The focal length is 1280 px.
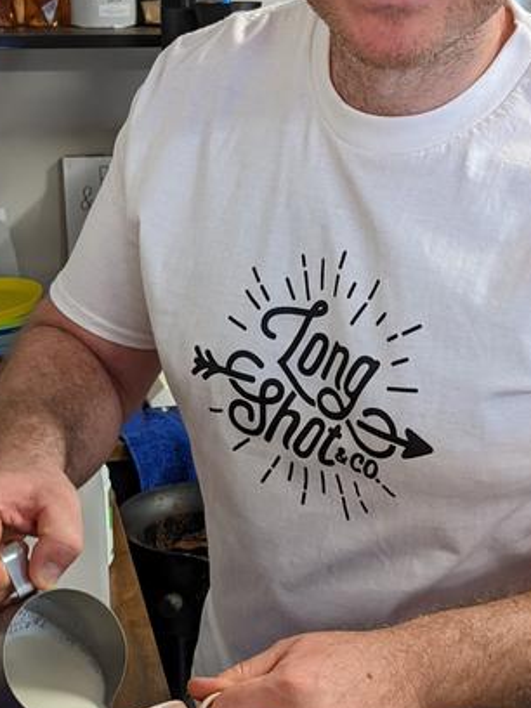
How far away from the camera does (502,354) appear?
1.13 meters

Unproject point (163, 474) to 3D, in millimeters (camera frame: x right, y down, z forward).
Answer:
(-163, 194, 2085)

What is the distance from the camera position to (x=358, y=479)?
1.21m

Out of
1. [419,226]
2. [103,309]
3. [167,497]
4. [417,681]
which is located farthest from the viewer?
[167,497]

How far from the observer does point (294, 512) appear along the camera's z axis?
1248mm

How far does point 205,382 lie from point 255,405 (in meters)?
0.06

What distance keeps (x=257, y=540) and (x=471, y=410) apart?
28 centimetres

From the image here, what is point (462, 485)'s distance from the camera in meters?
1.17

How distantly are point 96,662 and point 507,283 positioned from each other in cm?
49

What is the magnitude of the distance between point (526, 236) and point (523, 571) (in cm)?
32

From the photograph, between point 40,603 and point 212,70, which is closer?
point 40,603

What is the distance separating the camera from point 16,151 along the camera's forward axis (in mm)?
2302

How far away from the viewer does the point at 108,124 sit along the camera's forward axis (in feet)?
7.62

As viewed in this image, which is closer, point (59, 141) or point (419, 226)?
point (419, 226)

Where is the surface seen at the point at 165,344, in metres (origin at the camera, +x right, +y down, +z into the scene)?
(-0.10, -0.01, 1.31)

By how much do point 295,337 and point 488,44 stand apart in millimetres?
331

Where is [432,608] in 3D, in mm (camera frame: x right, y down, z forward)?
(160, 243, 1229)

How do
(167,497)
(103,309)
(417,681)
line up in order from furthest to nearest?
(167,497) → (103,309) → (417,681)

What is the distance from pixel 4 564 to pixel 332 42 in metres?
0.59

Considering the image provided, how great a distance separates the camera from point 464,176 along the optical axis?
1158 millimetres

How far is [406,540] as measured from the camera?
3.98 feet

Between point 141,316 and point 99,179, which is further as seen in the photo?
point 99,179

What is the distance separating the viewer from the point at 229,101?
4.32ft
